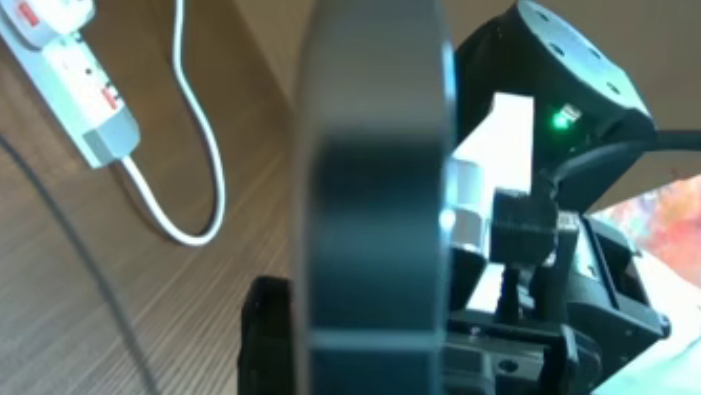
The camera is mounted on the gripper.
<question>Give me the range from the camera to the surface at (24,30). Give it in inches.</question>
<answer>The camera sees the surface at (24,30) at a depth of 19.2 in.</answer>
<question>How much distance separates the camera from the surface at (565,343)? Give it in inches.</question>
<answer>The depth of the surface at (565,343) is 7.9 in.</answer>
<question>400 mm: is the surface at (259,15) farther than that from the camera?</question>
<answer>yep</answer>
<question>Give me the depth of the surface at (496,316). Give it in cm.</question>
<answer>The distance from the camera to the surface at (496,316) is 20.9 cm.</answer>
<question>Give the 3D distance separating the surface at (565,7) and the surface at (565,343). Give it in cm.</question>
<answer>The surface at (565,7) and the surface at (565,343) sit about 71.6 cm from each other.</answer>
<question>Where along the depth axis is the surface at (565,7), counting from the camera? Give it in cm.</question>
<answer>The surface at (565,7) lies at roughly 82.9 cm from the camera.</answer>
